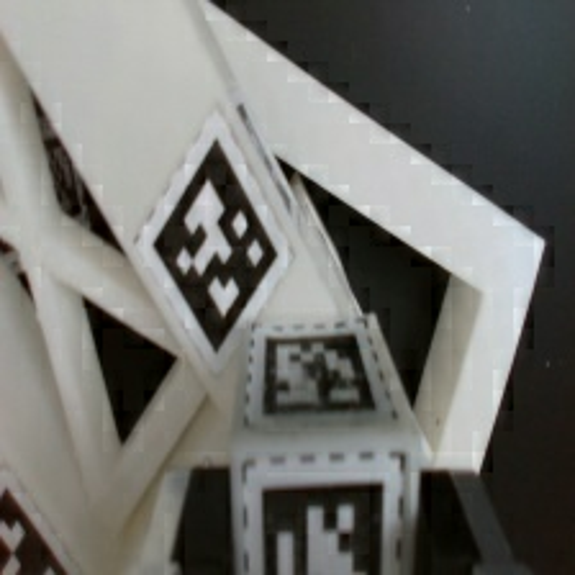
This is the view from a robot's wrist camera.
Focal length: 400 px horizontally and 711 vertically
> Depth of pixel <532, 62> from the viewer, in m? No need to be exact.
about 0.18 meters
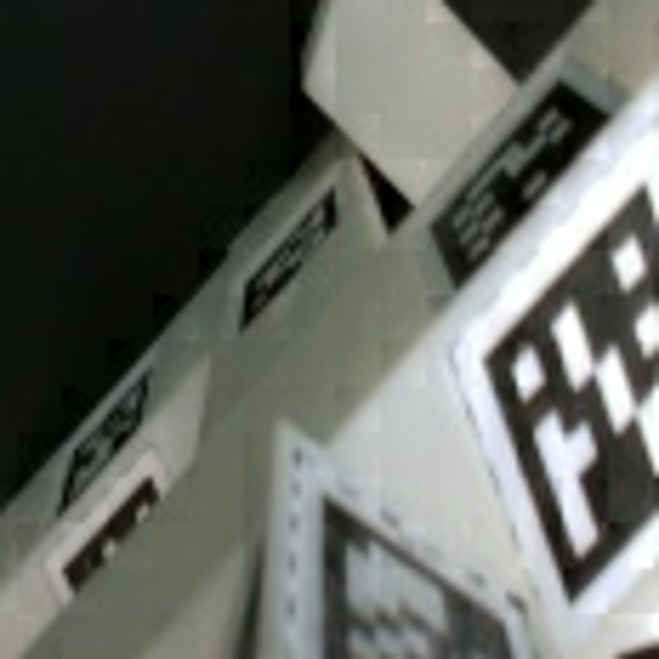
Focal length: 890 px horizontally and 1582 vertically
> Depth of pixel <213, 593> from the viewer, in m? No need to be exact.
about 0.10 meters
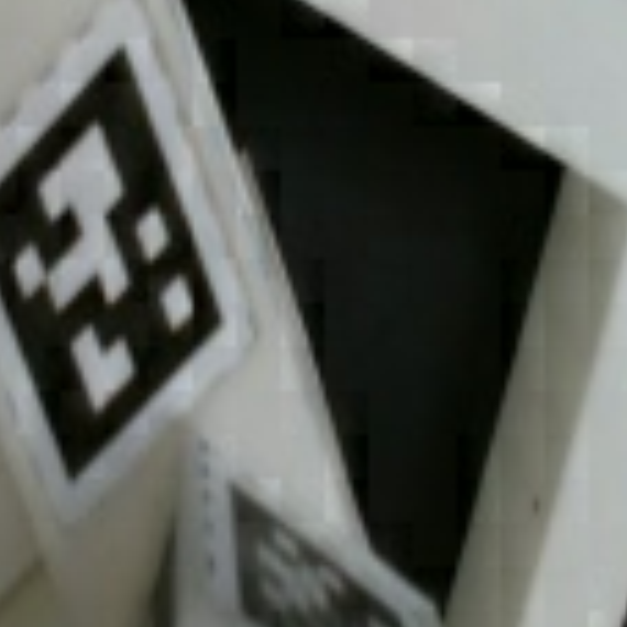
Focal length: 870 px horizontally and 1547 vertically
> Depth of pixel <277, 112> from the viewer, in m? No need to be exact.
about 0.19 meters
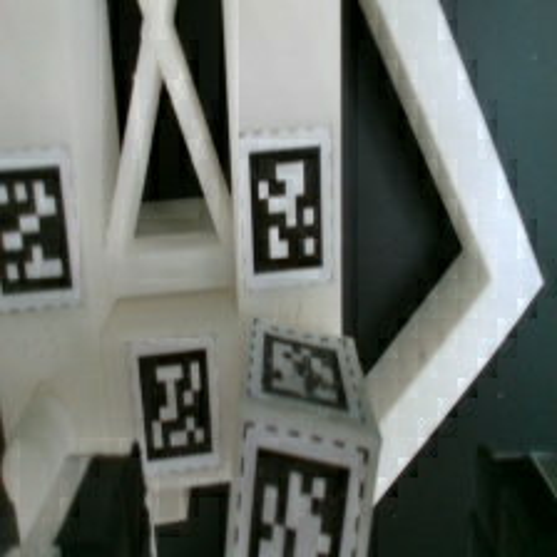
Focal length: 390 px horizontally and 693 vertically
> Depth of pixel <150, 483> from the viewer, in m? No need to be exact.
about 0.13 meters
